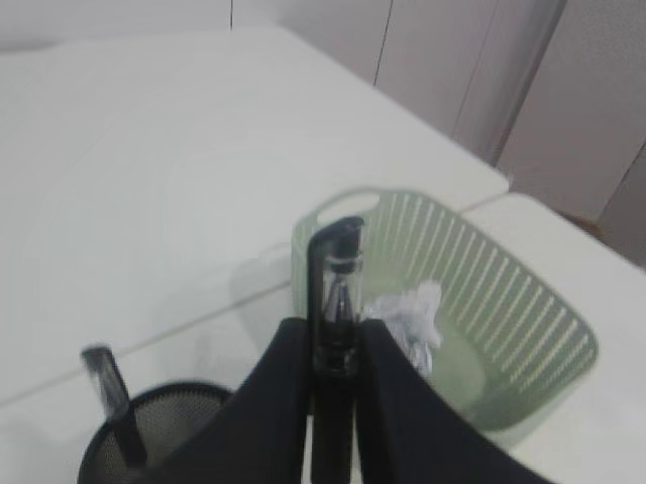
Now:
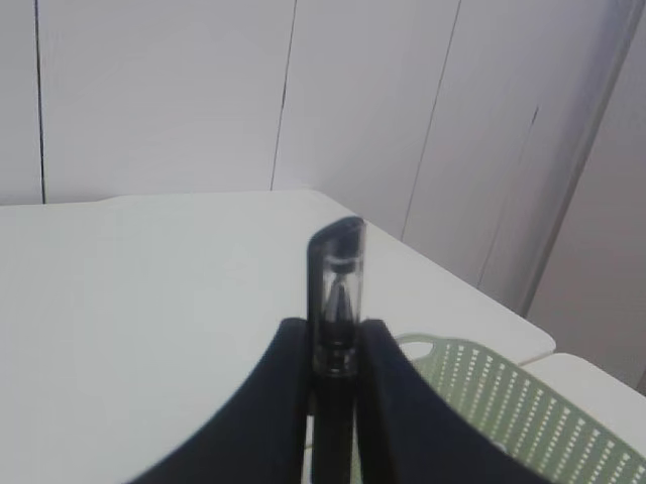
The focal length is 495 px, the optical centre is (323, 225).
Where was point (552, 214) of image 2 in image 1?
[535, 46]
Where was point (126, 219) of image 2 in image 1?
[73, 68]
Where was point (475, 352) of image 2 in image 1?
[419, 202]
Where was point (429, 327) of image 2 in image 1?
[387, 175]
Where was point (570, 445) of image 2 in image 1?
[495, 282]
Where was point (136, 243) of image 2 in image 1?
[87, 96]
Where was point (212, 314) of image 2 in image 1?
[171, 170]
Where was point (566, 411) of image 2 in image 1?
[495, 254]
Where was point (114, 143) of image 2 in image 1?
out of view
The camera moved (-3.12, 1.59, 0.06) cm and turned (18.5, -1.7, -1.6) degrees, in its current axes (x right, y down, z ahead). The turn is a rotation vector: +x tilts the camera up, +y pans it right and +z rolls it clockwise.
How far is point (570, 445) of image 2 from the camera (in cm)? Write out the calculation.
In image 1: (495, 282)
Lens distortion: small
With the camera's turn undone = (495, 282) rotated by (-18.5, 1.7, 1.6) degrees = (526, 464)
Shift in x = 526 - 570 = -44 px
Pixels from centre = 526 - 323 = 203 px
Depth = (focal length · move right - pixels from centre · move ahead) / shift = (495 · (-3.12) - 203 · 0.06) / (-44) = (-1544.4 - 12.18) / (-44) = -1556.58 / (-44) = 35.4 cm
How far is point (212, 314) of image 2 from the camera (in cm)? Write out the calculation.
In image 1: (171, 170)
Lens distortion: small
With the camera's turn undone = (171, 170) rotated by (-18.5, 1.7, 1.6) degrees = (184, 327)
Shift in x = 184 - 212 = -28 px
Pixels from centre = 184 - 323 = -139 px
Depth = (focal length · move right - pixels from centre · move ahead) / shift = (495 · (-3.12) - (-139) · 0.06) / (-28) = (-1544.4 - (-8.34)) / (-28) = -1536.06 / (-28) = 54.9 cm
